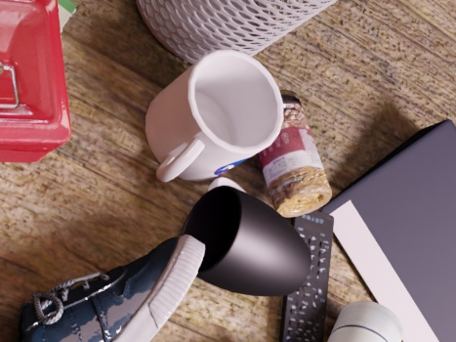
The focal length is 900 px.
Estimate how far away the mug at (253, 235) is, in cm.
80.2
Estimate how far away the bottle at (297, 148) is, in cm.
83.3
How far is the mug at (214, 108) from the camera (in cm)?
78.0
